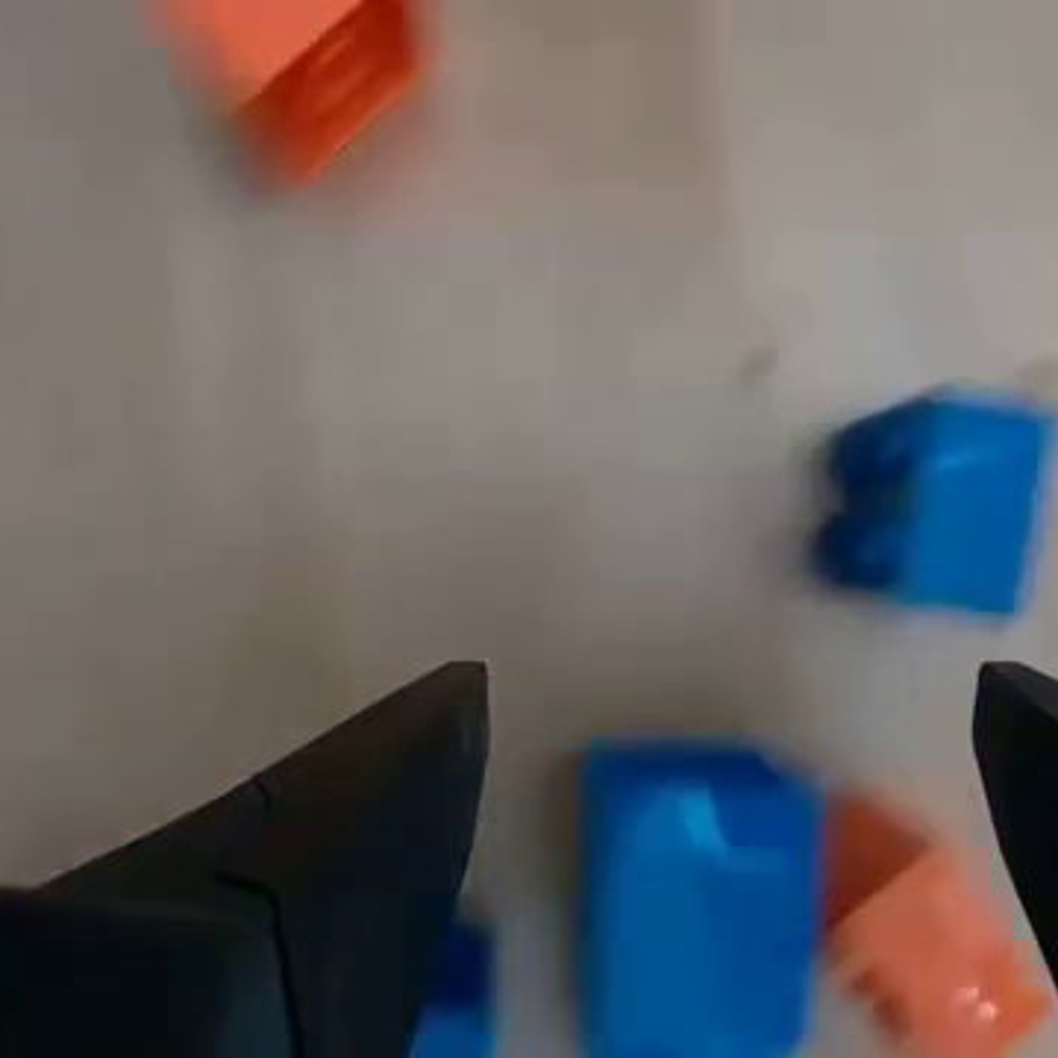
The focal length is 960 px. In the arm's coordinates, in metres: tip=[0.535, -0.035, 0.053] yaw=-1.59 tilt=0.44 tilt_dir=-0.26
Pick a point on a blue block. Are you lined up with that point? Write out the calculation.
Blue block: pixel (700, 909)
Spot straight below the gripper: (670, 662)
Error right in the image ≈ 0.000 m
Error up in the image ≈ -0.031 m
Image right, in the arm's axes = (cos(yaw), sin(yaw)) = (cos(-1.59), sin(-1.59)) = (-0.019, -1.000)
Image up, in the arm's axes = (-sin(yaw), cos(yaw)) = (1.000, -0.019)
Move = error right × image right + error up × image up = 0.000 × (-0.019, -1.000) + (-0.031) × (1.000, -0.019) = (-0.031, 0.001) m
Goal = tip + move = (0.535, -0.035) + (-0.031, 0.001) = (0.504, -0.034) m
Distance to move = √((-0.031)² + 0.001²) = 0.031 m
Lined up (within 0.02 m)? 0.031 ≥ 0.02, so no
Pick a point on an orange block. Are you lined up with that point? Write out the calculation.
Orange block: pixel (921, 944)
Spot straight below the gripper: (670, 662)
Error right in the image ≈ 0.032 m
Error up in the image ≈ -0.038 m
Image right, in the arm's axes = (cos(yaw), sin(yaw)) = (cos(-1.59), sin(-1.59)) = (-0.019, -1.000)
Image up, in the arm's axes = (-sin(yaw), cos(yaw)) = (1.000, -0.019)
Move = error right × image right + error up × image up = 0.032 × (-0.019, -1.000) + (-0.038) × (1.000, -0.019) = (-0.039, -0.031) m
Goal = tip + move = (0.535, -0.035) + (-0.039, -0.031) = (0.496, -0.066) m
Distance to move = √((-0.039)² + (-0.031)²) = 0.050 m
Lined up (within 0.02 m)? 0.050 ≥ 0.02, so no
